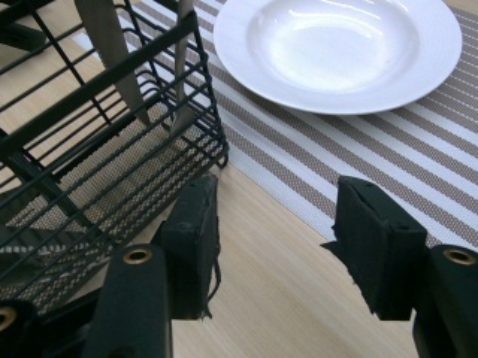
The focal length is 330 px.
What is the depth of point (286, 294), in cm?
20.4
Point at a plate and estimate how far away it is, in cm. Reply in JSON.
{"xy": [336, 45], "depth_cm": 31.1}
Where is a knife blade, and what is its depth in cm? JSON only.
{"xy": [112, 51], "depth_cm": 19.5}
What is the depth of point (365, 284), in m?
0.082
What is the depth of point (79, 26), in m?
0.181
